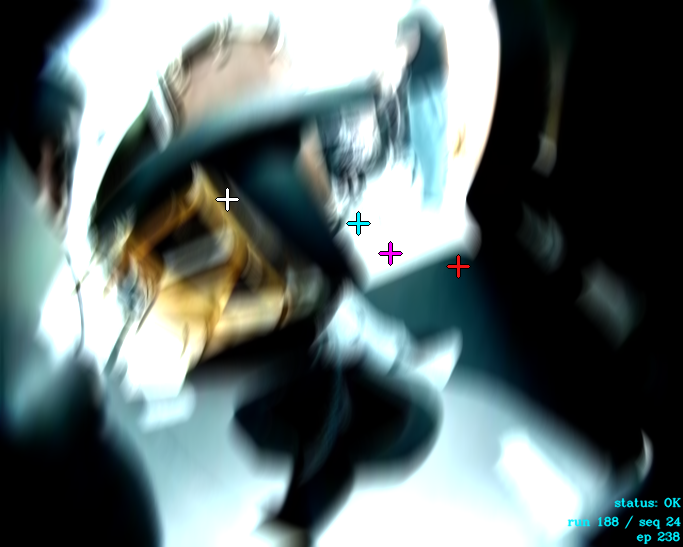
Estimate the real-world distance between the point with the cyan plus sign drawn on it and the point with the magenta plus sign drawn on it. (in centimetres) 46.1 cm
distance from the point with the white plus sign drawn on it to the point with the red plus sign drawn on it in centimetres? 56.5 cm
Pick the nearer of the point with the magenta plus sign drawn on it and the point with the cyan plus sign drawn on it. the point with the magenta plus sign drawn on it
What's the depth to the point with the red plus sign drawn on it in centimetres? 17.8 cm
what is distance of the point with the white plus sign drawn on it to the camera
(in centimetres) 39.0 cm
